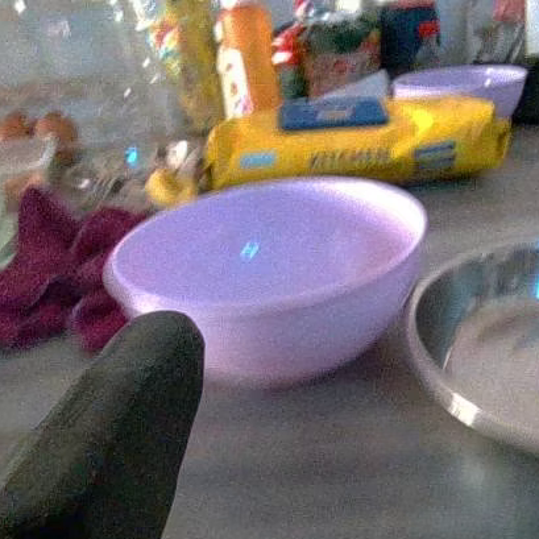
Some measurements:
**I'd like the distance from the camera to the lilac bowl at [266, 270]. Report lengths in millimeters. A rough figure will do.**
The camera sees the lilac bowl at [266, 270] at a depth of 284 millimeters.

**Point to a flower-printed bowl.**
I can't tell, because I don't see any flower-printed bowl.

